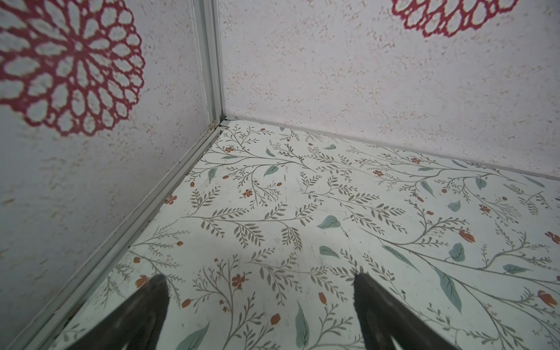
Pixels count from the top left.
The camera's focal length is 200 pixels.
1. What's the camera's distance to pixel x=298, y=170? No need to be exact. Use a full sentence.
The distance between the lens and pixel x=298, y=170 is 0.33 m.
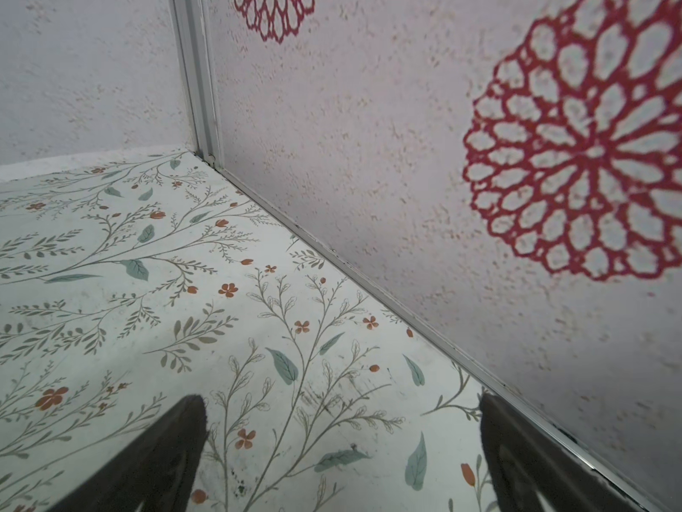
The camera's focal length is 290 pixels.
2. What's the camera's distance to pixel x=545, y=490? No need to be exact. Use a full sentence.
The distance between the lens and pixel x=545, y=490 is 0.07 m.
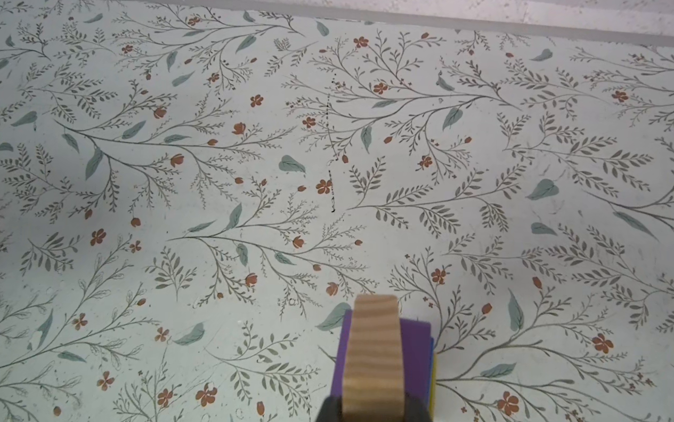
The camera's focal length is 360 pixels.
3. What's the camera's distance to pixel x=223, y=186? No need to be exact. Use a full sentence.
The distance between the lens and pixel x=223, y=186 is 0.39 m.
